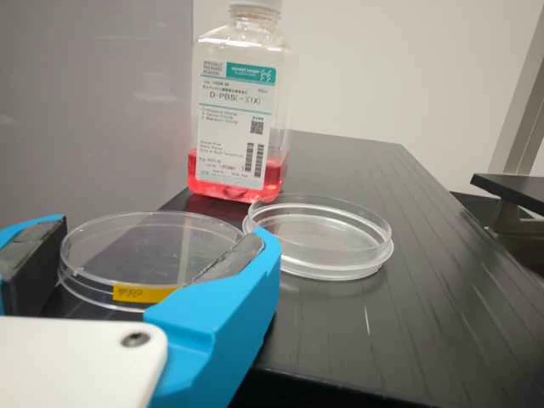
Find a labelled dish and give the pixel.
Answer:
[140,252]

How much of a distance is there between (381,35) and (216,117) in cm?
95.8

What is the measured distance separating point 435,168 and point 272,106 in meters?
0.984

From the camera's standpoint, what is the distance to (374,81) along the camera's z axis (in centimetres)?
110.6

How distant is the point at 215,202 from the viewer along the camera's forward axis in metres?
0.297

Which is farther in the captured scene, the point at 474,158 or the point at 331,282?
the point at 474,158

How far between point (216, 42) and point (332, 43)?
0.951 m

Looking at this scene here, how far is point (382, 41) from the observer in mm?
1071

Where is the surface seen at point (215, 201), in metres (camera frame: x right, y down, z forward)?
(-0.047, -0.002, 0.301)

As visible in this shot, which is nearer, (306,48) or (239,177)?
(239,177)

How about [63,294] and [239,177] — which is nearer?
[63,294]

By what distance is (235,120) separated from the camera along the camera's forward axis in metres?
0.278

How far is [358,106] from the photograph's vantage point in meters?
1.142

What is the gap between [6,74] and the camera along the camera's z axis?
0.500 m

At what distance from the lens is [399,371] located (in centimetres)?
14.5

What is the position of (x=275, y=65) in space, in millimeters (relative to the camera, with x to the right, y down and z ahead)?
(2, -97, 262)

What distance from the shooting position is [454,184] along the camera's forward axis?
3.671 feet

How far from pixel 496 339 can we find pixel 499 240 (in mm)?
268
